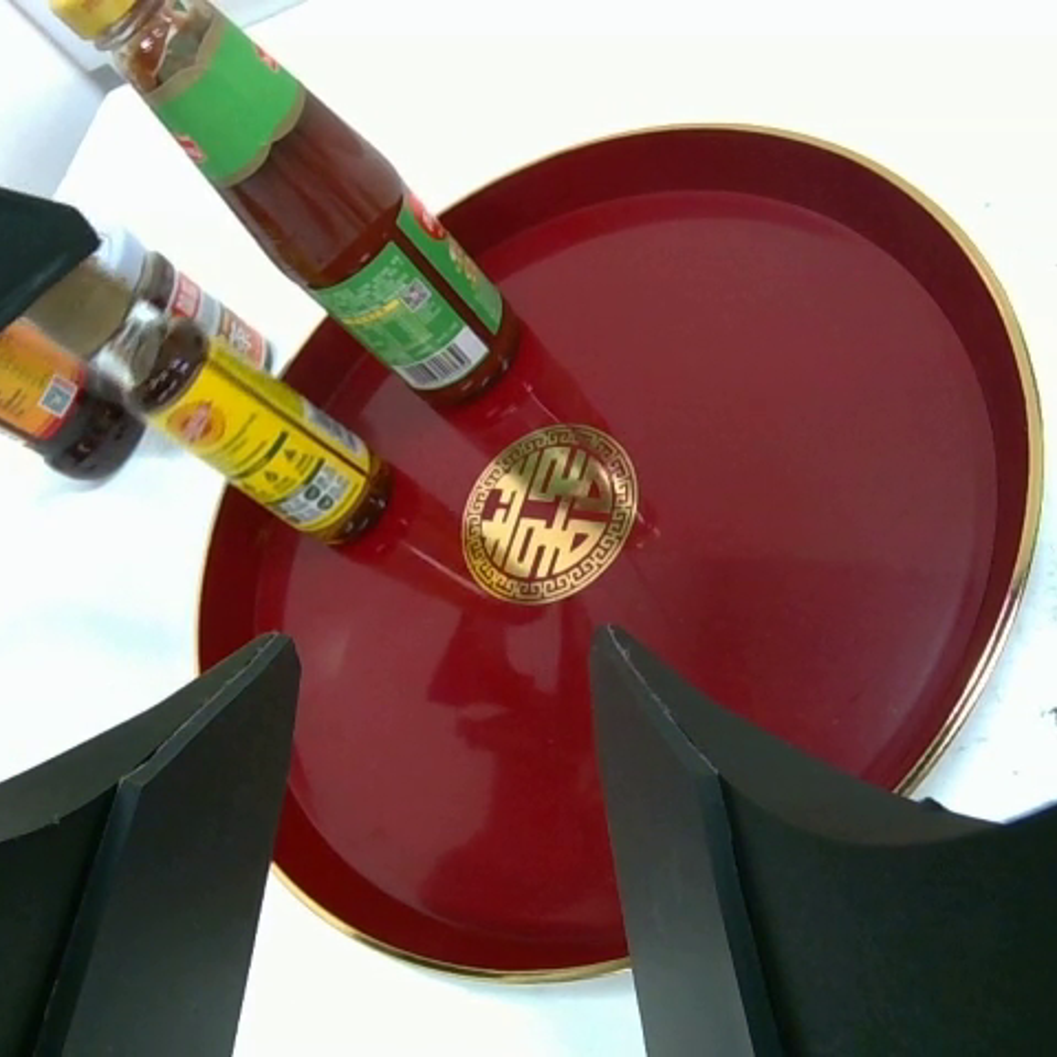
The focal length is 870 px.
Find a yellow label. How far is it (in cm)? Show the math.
Position in the image: (238, 419)
Endpoints: (235, 486), (300, 397)
Size in the image = √((300 - 235)² + (486 - 397)²) = 110 px
True size ≈ 4.0 cm
Depth = focal length · true size / size in the image = 870 · 4.0 / 110 = 31.6 cm
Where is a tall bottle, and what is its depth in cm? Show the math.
Position in the image: (327, 208)
Endpoints: (243, 220), (341, 122)
Size in the image = √((341 - 243)² + (220 - 122)²) = 139 px
True size ≈ 4.3 cm
Depth = focal length · true size / size in the image = 870 · 4.3 / 139 = 26.9 cm
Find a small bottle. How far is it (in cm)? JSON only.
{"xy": [137, 258], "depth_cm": 38.2}
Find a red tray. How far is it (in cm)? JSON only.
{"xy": [791, 494], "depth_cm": 26.4}
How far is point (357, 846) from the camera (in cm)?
29.6
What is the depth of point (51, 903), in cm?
6.4
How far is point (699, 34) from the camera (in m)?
0.373
